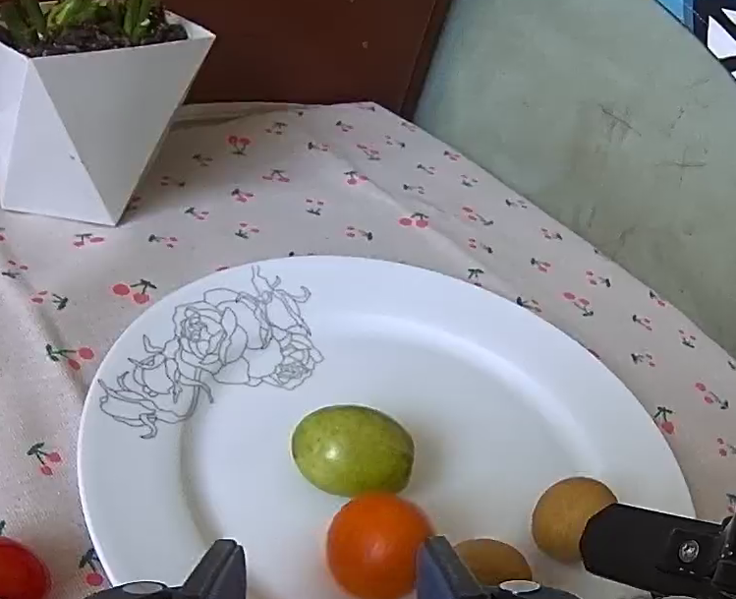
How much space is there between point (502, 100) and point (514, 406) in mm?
279

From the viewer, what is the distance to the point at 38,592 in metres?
0.159

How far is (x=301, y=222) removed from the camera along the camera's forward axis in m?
0.351

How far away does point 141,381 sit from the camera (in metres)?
0.221

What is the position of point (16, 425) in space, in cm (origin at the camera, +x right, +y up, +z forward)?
(-10.9, -3.7, 20.7)

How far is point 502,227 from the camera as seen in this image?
39.0 centimetres

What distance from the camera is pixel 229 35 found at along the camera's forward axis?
39.7 cm

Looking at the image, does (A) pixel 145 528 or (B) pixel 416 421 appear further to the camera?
(B) pixel 416 421

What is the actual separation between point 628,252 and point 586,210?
0.039 metres

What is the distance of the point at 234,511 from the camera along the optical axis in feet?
0.661

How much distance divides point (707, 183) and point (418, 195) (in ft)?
0.542

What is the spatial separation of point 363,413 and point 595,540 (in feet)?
0.263

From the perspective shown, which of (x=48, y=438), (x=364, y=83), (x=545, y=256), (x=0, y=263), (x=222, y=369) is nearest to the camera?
(x=48, y=438)

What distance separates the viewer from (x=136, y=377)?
222 millimetres

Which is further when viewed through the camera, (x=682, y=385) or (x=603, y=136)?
(x=603, y=136)

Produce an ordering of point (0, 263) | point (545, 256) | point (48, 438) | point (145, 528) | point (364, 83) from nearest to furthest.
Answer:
point (145, 528) → point (48, 438) → point (0, 263) → point (545, 256) → point (364, 83)

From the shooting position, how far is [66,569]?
6.92 inches

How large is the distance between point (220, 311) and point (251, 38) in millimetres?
217

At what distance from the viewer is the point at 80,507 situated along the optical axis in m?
0.193

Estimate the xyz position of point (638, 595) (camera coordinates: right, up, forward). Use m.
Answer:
(0.084, -0.089, 0.202)

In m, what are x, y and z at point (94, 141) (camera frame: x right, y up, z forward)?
(-0.109, 0.066, 0.279)

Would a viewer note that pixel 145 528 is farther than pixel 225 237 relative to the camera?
No

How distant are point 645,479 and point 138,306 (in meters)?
0.198
